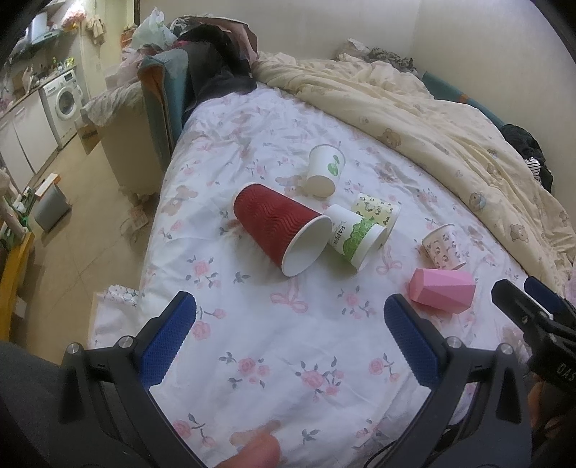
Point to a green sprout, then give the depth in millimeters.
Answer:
[335,170], 369 millimeters

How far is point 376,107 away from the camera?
54.5 cm

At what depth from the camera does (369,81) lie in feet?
3.169

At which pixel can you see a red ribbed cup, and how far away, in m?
(277, 227), 0.250 m

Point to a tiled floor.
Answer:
(83,223)

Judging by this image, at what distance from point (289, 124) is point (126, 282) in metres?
0.810

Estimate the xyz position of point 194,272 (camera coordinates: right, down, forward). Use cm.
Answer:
(-11.8, 5.1, 25.6)

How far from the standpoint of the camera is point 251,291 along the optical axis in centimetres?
26.0

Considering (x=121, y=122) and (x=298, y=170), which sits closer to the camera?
(x=298, y=170)

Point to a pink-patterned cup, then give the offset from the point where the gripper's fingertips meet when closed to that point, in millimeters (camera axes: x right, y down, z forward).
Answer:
(443, 248), offset (250, -6, 166)

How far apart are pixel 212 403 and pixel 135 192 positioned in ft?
3.270

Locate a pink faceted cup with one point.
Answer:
(441,290)

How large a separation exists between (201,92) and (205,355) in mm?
822

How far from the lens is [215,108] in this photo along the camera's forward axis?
53.0 centimetres

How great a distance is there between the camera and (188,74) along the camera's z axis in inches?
17.41

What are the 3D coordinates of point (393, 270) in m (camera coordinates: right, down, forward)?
(0.161, 0.061, 0.313)

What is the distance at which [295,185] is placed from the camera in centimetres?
40.0

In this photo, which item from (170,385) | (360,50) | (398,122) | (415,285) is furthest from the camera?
(360,50)

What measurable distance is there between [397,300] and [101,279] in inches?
39.96

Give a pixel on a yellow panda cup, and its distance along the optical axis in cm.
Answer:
(376,212), 30.9 cm

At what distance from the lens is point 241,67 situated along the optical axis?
87.0 cm

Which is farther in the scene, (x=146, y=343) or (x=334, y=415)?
(x=334, y=415)

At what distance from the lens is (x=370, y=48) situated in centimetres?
113.9
